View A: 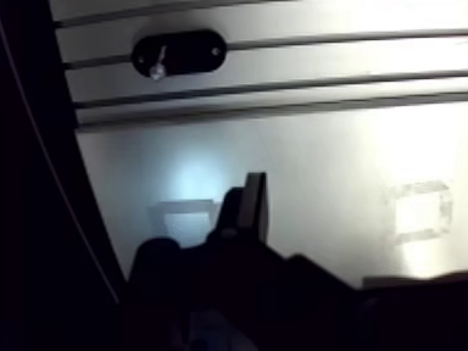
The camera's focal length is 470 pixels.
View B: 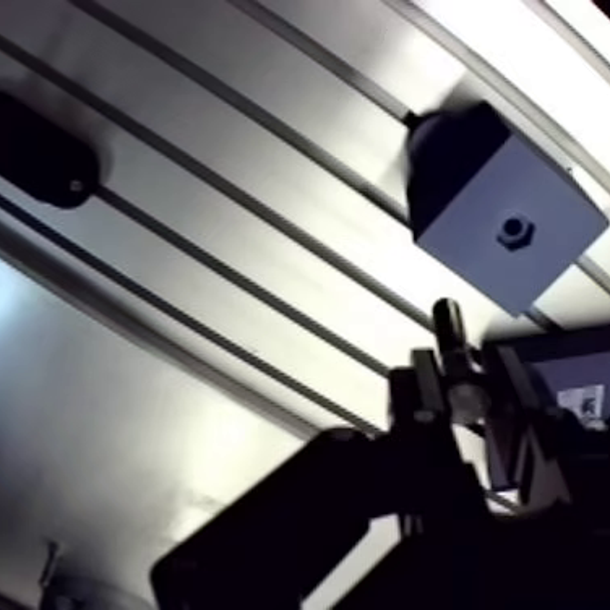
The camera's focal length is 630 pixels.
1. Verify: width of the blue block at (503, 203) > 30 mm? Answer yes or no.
yes
